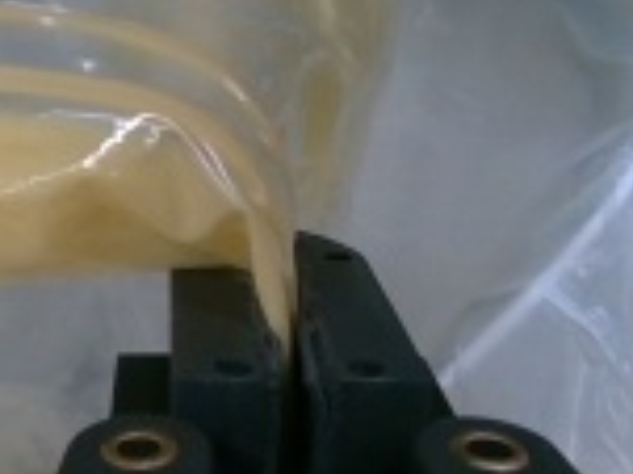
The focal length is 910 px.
The point at [597, 6] is it farther from camera than the point at [232, 278]?
(1) No
(2) Yes
Answer: (2) Yes
Identify whichever of the point at [563, 396] and the point at [475, 35] lies farther from the camera.
(1) the point at [475, 35]
(2) the point at [563, 396]
Answer: (1) the point at [475, 35]
Please report how much more distance separates the camera from the point at [513, 362] than from the point at [282, 442].
(1) 4 cm
(2) 9 cm
Answer: (1) 4 cm
How far does the point at [618, 392] lie from the point of view of this shot?
(1) 21 cm
(2) 13 cm
(3) 5 cm
(4) 8 cm
Answer: (2) 13 cm
